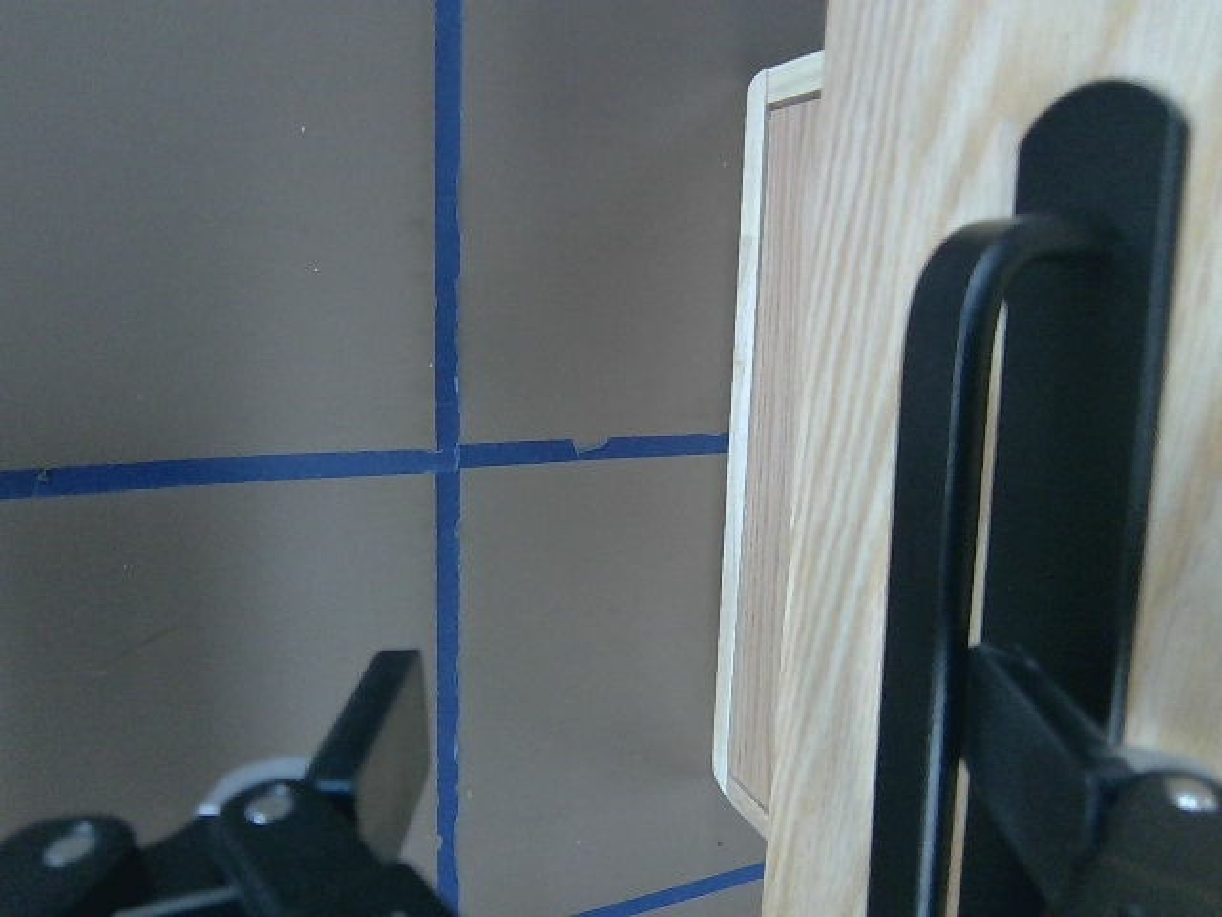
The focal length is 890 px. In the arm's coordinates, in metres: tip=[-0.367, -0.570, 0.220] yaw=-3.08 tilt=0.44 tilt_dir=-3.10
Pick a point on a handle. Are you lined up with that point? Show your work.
Handle: pixel (936, 575)
Where the gripper would land: (432, 450)
Offset right in the image ≈ 0.025 m
Offset up in the image ≈ 0.025 m, after correcting for the viewing angle (in raw pixels, the point is below the landing spot)
Image right, in the arm's axes = (cos(yaw), sin(yaw)) = (cos(-3.08), sin(-3.08)) = (-0.998, -0.062)
Image up, in the arm's axes = (-sin(yaw), cos(yaw)) = (0.062, -0.998)
Move = offset right × image right + offset up × image up = 0.025 × (-0.998, -0.062) + 0.025 × (0.062, -0.998) = (-0.023, -0.026) m
Goal = tip + move = (-0.367, -0.570) + (-0.023, -0.026) = (-0.390, -0.596) m
Length of the move = √((-0.023)² + (-0.026)²) = 0.035 m
Lined up (within 0.02 m)? 0.035 ≥ 0.02, so no
